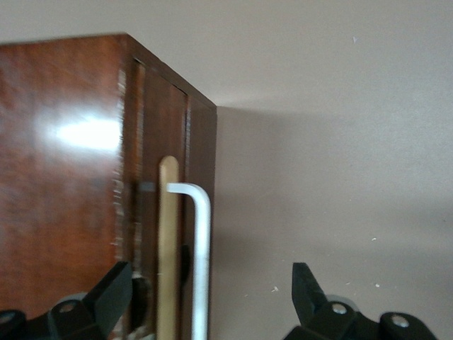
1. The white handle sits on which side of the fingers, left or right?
Left.
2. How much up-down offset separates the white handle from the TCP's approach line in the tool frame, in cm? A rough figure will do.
4 cm up.
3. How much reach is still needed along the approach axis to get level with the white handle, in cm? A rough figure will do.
Around 4 cm.
